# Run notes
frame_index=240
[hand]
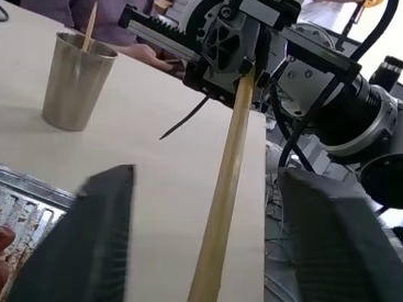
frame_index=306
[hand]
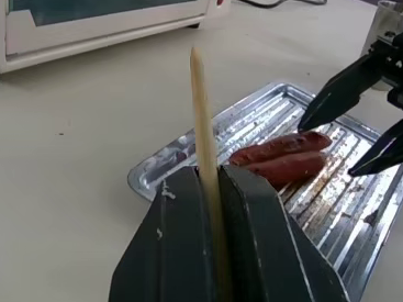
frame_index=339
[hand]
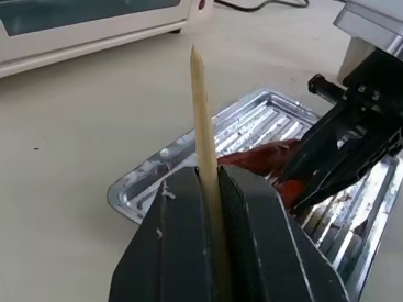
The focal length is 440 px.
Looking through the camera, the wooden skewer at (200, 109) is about 12 centimetres away.
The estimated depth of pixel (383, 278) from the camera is 24 centimetres.
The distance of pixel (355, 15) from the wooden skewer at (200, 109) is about 15 centimetres.
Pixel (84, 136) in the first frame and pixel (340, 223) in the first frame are 39 centimetres apart.
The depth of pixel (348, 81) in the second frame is 29 centimetres.
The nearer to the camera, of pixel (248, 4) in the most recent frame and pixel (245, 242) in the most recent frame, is pixel (245, 242) in the most recent frame.
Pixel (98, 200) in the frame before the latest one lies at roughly 24 centimetres from the camera.
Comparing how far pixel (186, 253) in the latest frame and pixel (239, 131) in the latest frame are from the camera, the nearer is pixel (186, 253) in the latest frame.
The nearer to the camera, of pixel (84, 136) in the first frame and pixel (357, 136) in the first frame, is pixel (357, 136) in the first frame.
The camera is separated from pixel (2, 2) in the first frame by 79 centimetres.
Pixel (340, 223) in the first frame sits 7 centimetres from the camera.
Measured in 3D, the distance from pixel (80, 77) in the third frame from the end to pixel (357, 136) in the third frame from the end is 26 centimetres.
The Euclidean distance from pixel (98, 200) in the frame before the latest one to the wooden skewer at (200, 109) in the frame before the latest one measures 13 centimetres.
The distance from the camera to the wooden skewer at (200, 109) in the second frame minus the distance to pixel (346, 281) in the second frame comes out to -10 centimetres.
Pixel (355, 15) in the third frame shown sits 23 centimetres from the camera.
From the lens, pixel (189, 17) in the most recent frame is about 49 centimetres away.
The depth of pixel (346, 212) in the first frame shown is 8 centimetres.
